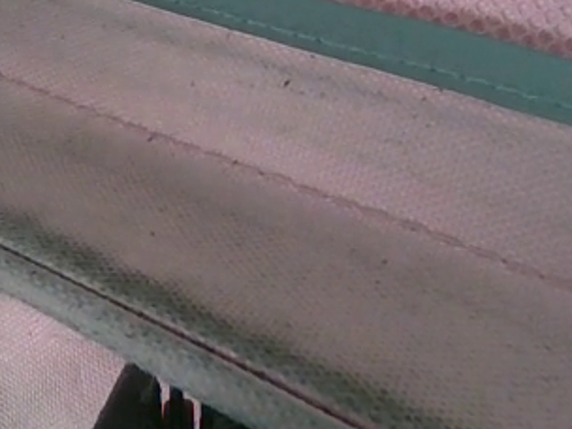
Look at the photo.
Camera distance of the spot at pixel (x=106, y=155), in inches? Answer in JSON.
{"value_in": 4.4}
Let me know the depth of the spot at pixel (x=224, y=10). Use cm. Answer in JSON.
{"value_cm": 11.5}
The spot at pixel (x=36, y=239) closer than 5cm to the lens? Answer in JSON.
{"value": false}
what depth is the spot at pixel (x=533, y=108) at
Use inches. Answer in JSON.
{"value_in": 4.1}
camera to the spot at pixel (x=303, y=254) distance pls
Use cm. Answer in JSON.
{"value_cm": 10.2}
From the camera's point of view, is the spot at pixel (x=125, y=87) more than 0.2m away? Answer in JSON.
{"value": false}
